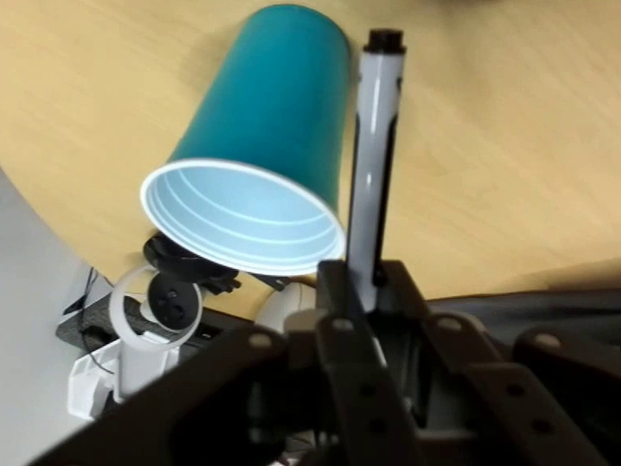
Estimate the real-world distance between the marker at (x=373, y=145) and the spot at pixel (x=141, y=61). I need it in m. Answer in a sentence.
Measured in 3D, the distance from the marker at (x=373, y=145) to the spot at pixel (x=141, y=61) is 0.254 m.
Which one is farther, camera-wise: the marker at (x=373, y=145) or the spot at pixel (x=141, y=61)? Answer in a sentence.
Of the marker at (x=373, y=145) and the spot at pixel (x=141, y=61), the more remote from the camera is the spot at pixel (x=141, y=61).
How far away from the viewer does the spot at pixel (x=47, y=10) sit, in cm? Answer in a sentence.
The spot at pixel (x=47, y=10) is at a depth of 33.6 cm.
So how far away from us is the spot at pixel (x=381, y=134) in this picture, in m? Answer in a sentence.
The spot at pixel (x=381, y=134) lies at roughly 0.148 m from the camera.
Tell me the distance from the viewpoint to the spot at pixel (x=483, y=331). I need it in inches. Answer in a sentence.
The spot at pixel (x=483, y=331) appears at a camera distance of 5.1 in.
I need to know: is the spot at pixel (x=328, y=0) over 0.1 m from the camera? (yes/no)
yes
